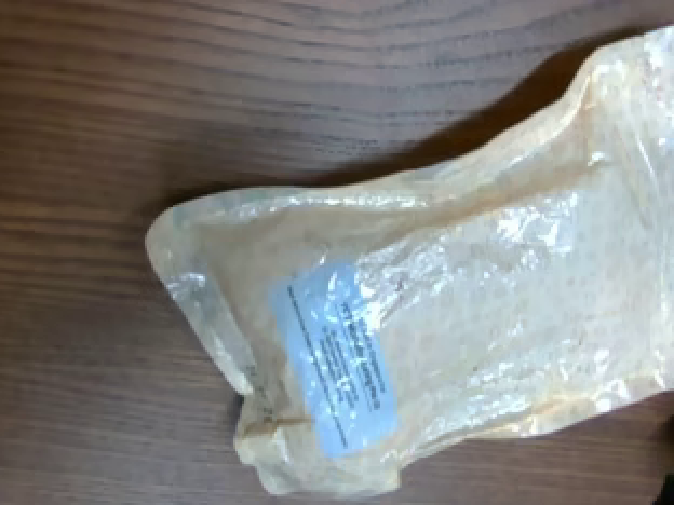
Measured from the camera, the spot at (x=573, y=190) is 26.8 cm away.
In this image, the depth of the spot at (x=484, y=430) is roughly 29.8 cm.
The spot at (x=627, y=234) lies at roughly 27.9 cm from the camera.
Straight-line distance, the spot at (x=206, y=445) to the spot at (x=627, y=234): 19.5 cm.
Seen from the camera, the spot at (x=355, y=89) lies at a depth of 27.7 cm.
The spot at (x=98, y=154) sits 26.7 cm from the camera.
